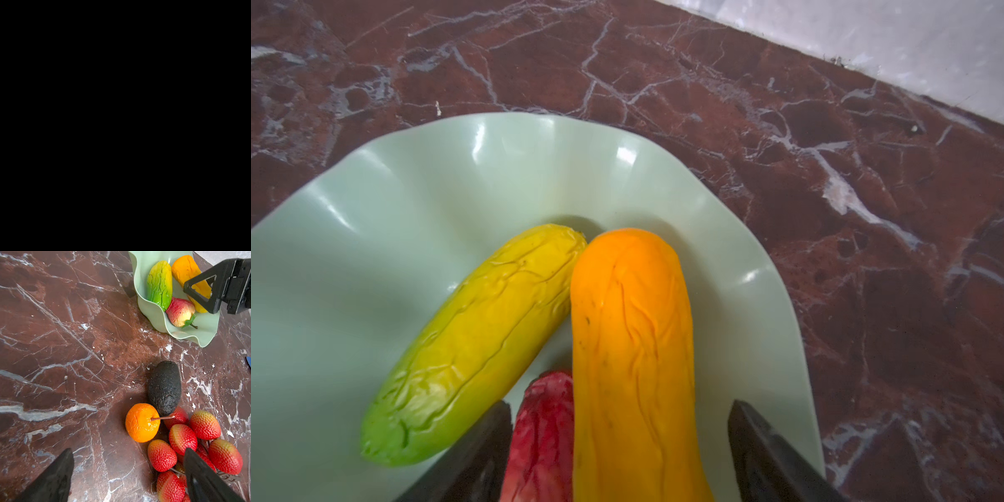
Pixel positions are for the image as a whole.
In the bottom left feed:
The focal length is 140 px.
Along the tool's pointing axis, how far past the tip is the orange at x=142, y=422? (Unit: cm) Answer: 7.4 cm
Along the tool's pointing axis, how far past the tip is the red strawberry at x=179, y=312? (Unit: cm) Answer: 24.8 cm
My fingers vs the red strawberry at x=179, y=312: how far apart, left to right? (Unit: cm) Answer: 10.9 cm right
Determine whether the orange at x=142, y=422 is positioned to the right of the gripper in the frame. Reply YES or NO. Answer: YES
